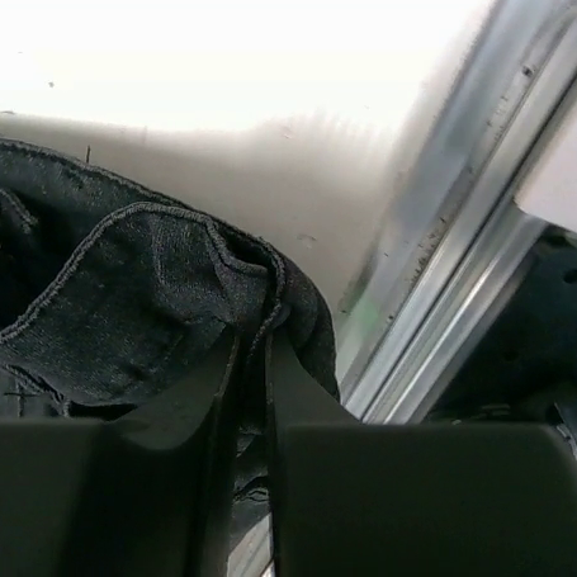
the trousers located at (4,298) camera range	7.4 inches.
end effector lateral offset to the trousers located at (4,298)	Left by 3.6 inches.
